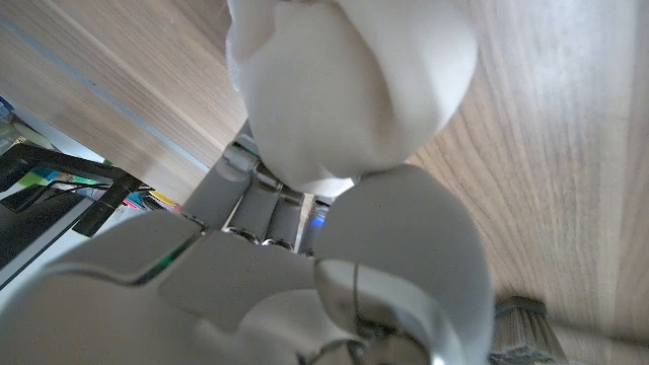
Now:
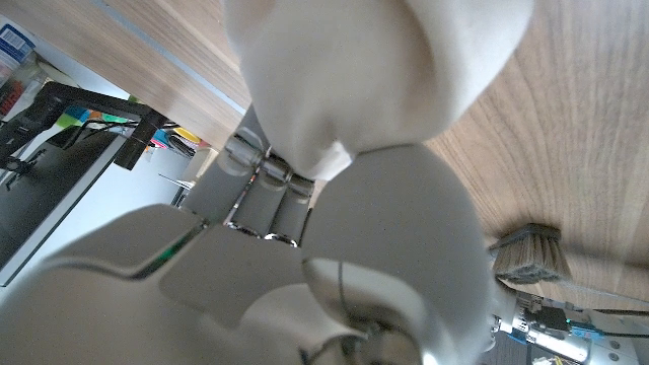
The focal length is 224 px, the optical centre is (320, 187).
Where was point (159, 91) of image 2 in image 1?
[136, 158]
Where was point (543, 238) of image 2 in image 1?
[529, 313]
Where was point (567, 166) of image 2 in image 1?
[539, 245]
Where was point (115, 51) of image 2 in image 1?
[95, 121]
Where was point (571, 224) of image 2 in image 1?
[553, 299]
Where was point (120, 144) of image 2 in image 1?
[85, 207]
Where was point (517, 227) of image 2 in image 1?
[503, 300]
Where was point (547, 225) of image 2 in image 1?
[531, 299]
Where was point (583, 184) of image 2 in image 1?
[557, 261]
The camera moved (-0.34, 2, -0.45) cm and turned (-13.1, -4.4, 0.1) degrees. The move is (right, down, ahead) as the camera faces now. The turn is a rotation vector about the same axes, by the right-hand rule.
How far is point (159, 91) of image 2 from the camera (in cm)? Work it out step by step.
In image 1: (136, 158)
Lens distortion: small, but non-square pixels can throw off triangulation
Estimated depth ≈ 38.0 cm
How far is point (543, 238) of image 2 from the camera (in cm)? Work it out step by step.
In image 1: (529, 313)
Lens distortion: small, but non-square pixels can throw off triangulation
Estimated depth ≈ 29.1 cm
